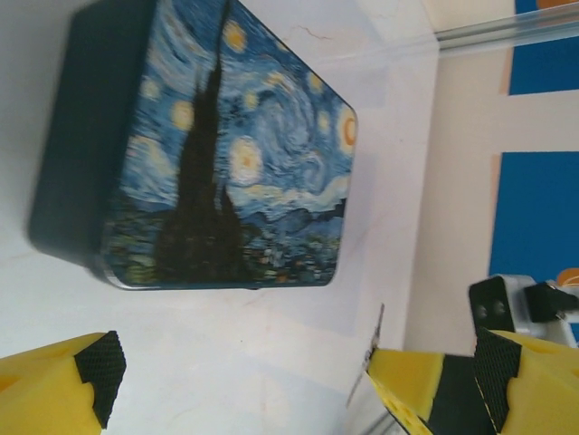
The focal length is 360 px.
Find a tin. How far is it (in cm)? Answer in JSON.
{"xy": [227, 154], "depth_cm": 16.0}
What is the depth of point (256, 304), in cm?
30.5
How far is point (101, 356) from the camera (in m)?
0.086
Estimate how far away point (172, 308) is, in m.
0.233
